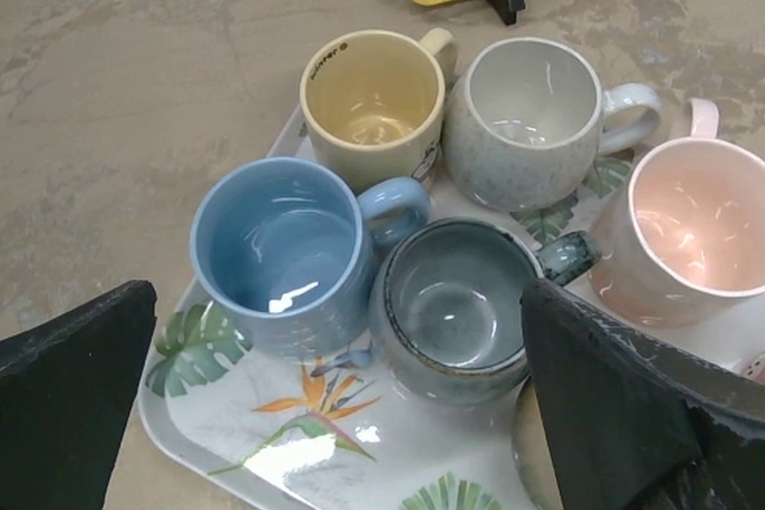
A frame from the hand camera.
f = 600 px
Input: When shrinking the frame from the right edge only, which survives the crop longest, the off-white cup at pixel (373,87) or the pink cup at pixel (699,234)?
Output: the off-white cup
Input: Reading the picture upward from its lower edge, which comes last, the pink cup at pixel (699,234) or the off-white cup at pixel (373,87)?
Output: the off-white cup
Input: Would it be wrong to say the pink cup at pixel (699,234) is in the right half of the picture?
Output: no
